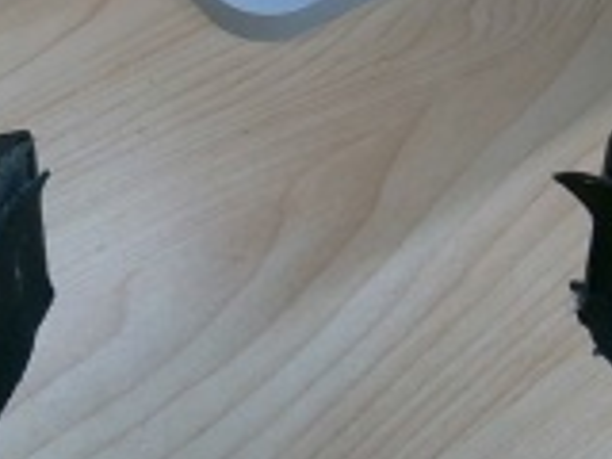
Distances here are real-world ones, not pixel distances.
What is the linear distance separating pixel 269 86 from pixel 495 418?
0.396 feet

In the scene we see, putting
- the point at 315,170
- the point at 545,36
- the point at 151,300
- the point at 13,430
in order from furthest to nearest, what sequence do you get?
1. the point at 545,36
2. the point at 315,170
3. the point at 151,300
4. the point at 13,430

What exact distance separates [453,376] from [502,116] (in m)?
0.091

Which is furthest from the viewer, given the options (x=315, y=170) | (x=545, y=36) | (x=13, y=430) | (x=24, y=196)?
(x=545, y=36)

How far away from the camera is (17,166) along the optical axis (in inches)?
3.88

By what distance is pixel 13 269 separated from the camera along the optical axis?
9.5 cm

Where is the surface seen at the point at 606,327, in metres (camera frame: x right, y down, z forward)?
(0.037, 0.012, 0.105)

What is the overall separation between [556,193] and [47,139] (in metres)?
0.152

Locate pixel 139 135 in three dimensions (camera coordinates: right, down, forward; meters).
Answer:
(-0.050, -0.028, 0.247)

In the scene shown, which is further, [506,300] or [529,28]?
[529,28]

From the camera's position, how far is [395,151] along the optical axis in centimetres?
25.4

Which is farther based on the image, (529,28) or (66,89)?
(529,28)

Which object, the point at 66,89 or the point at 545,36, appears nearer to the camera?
the point at 66,89

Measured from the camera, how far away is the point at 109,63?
0.260 m

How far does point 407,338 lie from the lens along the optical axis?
222 mm

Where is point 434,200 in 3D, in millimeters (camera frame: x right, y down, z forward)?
(37, -9, 246)

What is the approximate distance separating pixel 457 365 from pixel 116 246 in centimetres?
9.7

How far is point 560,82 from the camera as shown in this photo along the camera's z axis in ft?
0.904

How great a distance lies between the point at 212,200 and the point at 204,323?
0.126 ft

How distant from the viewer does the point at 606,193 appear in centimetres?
10.2

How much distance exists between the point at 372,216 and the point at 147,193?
65 millimetres

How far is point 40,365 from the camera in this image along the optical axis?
20.7cm

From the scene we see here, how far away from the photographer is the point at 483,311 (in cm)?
22.9
